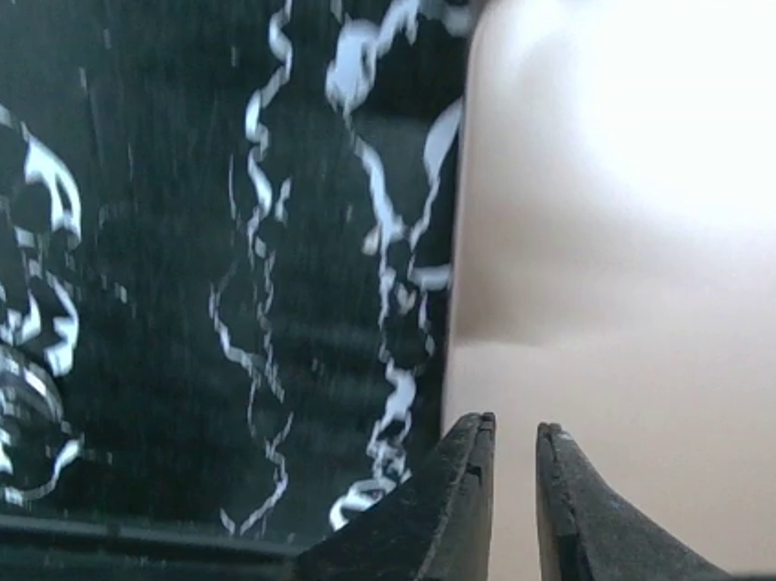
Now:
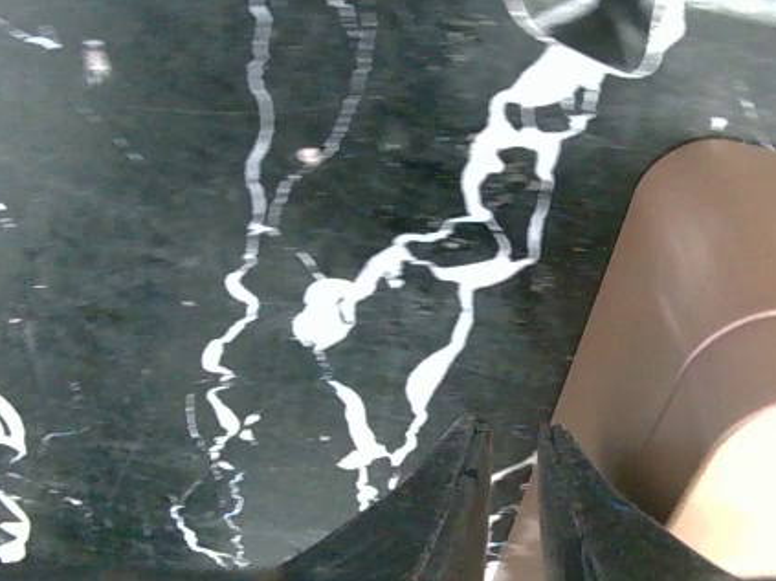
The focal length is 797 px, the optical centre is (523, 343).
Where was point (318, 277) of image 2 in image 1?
[344, 28]
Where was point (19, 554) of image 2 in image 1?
[67, 365]
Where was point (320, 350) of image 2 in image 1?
[345, 110]
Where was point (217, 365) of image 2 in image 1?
[255, 128]
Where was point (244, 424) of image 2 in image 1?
[278, 198]
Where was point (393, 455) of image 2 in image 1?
[410, 234]
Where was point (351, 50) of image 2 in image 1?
out of view
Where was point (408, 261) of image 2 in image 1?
[421, 8]
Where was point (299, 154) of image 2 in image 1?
out of view
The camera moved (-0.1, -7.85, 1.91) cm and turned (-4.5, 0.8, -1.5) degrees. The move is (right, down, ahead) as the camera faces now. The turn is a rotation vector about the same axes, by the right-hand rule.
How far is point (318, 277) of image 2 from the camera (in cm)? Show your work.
In image 1: (344, 28)
Lens distortion: small
With the camera's turn undone = (344, 28) rotated by (4.5, -0.8, 1.5) degrees = (335, -53)
Disparity in y = -53 - 277 = -330 px
Pixels from centre = -53 - 343 = -396 px
Depth = (focal length * move down - pixels from centre * move ahead) / disparity = (797 * (-7.85) - (-396) * 1.91) / (-330) = (-6256.45 - (-756.36)) / (-330) = -5500.09 / (-330) = 16.7 cm
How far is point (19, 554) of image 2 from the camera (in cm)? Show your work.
In image 1: (67, 365)
Lens distortion: small
With the camera's turn undone = (67, 365) rotated by (4.5, -0.8, 1.5) degrees = (52, 290)
Disparity in y = 290 - 554 = -264 px
Pixels from centre = 290 - 343 = -53 px
Depth = (focal length * move down - pixels from centre * move ahead) / disparity = (797 * (-7.85) - (-53) * 1.91) / (-264) = (-6256.45 - (-101.23)) / (-264) = -6155.22 / (-264) = 23.3 cm
